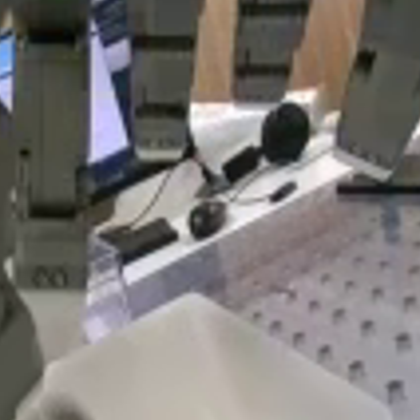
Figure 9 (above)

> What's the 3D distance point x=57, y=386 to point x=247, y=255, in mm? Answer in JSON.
{"answer_mm": 299}
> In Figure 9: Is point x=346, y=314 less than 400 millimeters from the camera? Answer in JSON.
{"answer": true}
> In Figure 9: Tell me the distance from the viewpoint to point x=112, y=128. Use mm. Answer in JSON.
{"answer_mm": 1126}
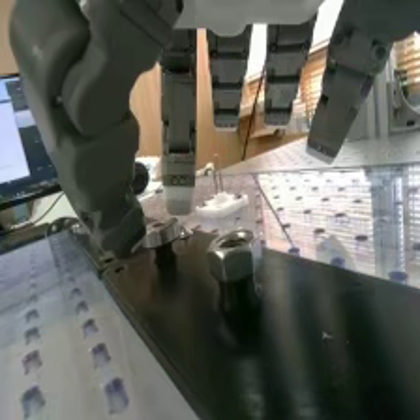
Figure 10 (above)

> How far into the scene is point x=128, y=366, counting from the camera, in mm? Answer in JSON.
{"answer_mm": 95}
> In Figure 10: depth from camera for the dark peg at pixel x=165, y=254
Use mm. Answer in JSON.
{"answer_mm": 154}
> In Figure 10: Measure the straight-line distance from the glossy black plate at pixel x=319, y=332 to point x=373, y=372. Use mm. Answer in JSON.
{"answer_mm": 17}
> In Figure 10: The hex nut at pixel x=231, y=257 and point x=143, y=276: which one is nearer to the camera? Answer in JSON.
{"answer": "hex nut at pixel x=231, y=257"}
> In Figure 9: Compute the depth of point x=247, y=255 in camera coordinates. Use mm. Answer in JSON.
{"answer_mm": 455}
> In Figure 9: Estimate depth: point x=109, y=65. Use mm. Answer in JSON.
{"answer_mm": 1133}
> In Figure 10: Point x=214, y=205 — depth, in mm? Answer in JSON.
{"answer_mm": 239}
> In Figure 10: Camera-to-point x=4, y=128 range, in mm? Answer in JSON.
{"answer_mm": 817}
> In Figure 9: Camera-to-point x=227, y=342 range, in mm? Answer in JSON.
{"answer_mm": 157}
